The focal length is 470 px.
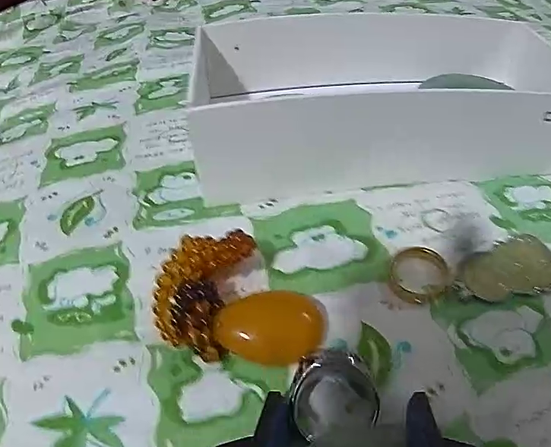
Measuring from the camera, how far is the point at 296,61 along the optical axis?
0.807 feet

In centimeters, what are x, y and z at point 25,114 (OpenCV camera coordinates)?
(-16.2, -7.4, 26.5)

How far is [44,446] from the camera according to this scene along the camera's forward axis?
0.116 meters

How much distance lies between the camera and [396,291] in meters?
0.151

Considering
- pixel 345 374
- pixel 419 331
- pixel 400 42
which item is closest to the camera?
pixel 345 374

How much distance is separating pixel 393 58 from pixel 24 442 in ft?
0.821

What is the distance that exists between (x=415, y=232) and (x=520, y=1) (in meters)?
0.406

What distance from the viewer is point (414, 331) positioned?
13.9cm

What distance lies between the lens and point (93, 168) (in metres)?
0.214

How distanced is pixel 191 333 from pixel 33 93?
0.250 meters

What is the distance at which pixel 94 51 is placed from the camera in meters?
0.336

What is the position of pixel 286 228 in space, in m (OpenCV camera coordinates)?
(0.004, 0.002, 0.176)

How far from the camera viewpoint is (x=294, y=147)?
0.175 metres

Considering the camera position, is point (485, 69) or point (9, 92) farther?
point (9, 92)

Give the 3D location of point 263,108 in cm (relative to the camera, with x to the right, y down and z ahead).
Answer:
(-0.5, -4.1, 16.2)

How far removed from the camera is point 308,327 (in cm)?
13.6

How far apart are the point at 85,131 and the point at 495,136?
0.204 m

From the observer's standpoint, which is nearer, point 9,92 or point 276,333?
point 276,333

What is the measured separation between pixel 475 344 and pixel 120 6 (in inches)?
17.40

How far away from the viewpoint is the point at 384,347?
136mm

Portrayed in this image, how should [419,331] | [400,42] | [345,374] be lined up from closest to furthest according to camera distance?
[345,374], [419,331], [400,42]

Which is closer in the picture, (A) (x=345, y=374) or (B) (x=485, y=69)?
(A) (x=345, y=374)

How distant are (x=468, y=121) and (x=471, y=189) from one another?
1.24 inches
